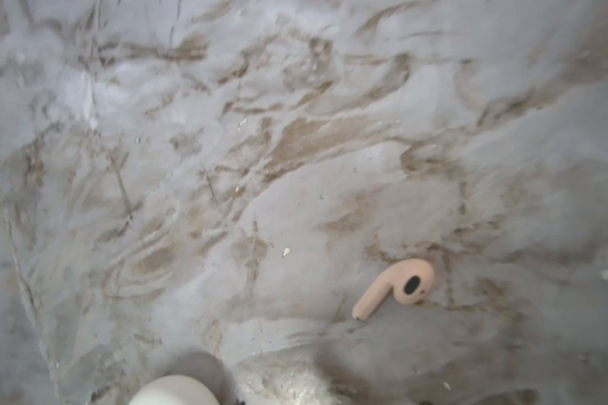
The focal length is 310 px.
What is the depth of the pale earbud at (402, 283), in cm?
11.1
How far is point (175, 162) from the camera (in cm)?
15.2
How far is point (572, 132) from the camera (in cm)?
9.8
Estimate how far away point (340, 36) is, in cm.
12.6
